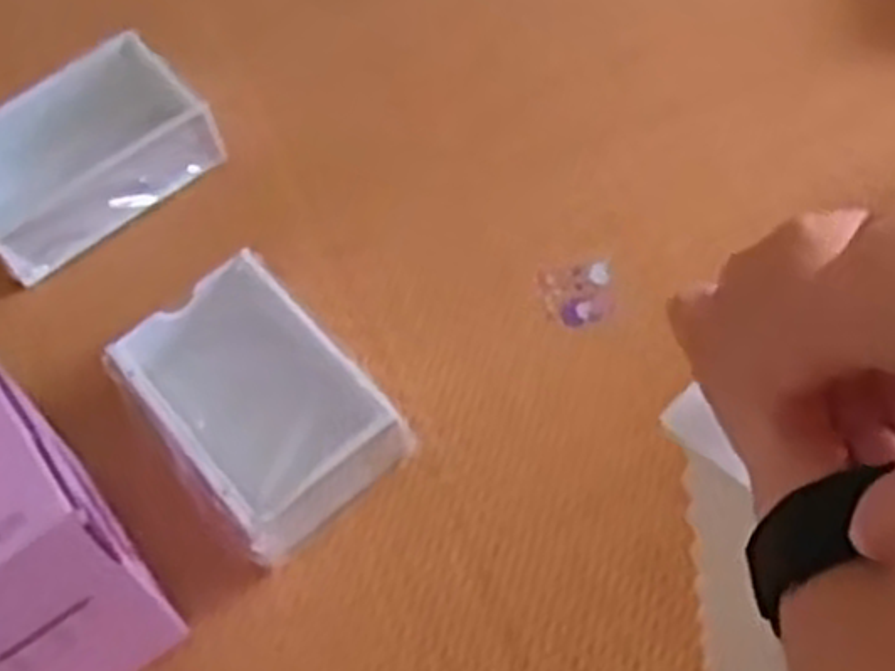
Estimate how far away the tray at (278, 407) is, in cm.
86.7
